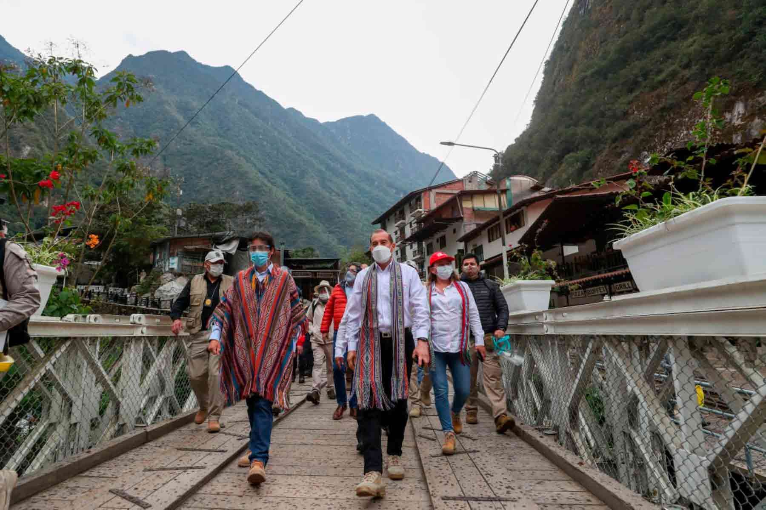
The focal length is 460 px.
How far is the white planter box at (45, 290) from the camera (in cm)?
324.0
